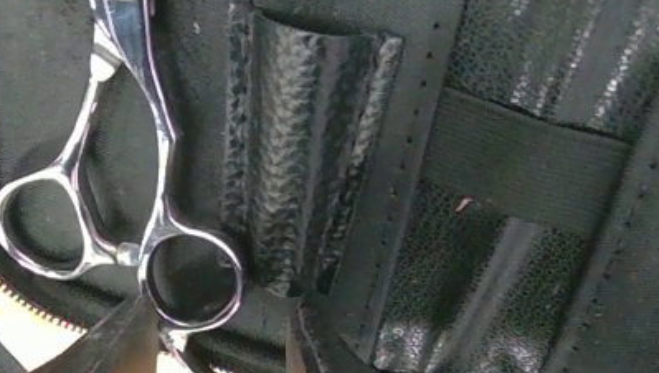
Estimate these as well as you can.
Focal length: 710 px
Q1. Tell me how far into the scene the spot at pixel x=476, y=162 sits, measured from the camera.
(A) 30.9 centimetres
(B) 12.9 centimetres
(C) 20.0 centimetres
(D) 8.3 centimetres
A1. (B)

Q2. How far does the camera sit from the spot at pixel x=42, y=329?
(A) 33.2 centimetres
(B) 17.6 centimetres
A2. (B)

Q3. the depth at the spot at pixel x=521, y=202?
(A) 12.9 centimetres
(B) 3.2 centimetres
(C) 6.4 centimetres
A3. (A)

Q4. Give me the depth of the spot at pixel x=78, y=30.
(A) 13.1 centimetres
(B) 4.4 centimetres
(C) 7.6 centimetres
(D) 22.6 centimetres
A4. (A)

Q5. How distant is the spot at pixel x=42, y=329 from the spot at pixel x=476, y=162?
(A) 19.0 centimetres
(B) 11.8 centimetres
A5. (B)

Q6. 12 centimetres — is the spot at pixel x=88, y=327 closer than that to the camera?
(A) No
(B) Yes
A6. (A)

